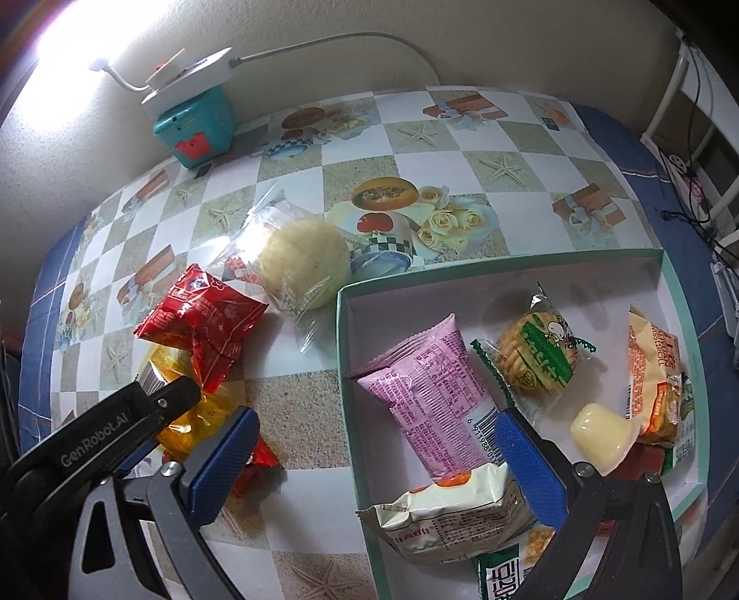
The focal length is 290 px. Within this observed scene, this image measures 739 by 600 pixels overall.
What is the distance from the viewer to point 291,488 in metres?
0.15

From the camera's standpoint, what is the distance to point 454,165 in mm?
221

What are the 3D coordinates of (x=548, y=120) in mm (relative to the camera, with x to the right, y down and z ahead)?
(223, -263, 240)

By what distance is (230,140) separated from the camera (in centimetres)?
26.0

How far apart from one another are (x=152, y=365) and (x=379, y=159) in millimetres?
253

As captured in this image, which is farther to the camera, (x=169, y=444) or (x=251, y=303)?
(x=251, y=303)

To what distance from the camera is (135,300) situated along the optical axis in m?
0.21

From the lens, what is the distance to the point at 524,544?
10.3 cm

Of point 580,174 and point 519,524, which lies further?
point 580,174

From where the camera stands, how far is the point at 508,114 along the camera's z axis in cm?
24.4

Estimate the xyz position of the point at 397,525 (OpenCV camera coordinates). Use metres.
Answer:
(0.010, 0.088, 0.103)

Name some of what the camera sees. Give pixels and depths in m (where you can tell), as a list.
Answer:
- small red wrapper (257, 461)
- pink packet (434, 396): 0.125 m
- white power strip (189, 76)
- green cracker pack (540, 360): 0.141 m
- teal box (508, 260): 0.157 m

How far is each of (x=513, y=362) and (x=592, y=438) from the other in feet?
0.24

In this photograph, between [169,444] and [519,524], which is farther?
[169,444]

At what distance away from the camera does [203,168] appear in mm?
261

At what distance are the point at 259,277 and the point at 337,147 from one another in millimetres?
169

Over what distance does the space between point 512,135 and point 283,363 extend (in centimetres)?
32.0

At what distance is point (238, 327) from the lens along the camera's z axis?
0.17 metres
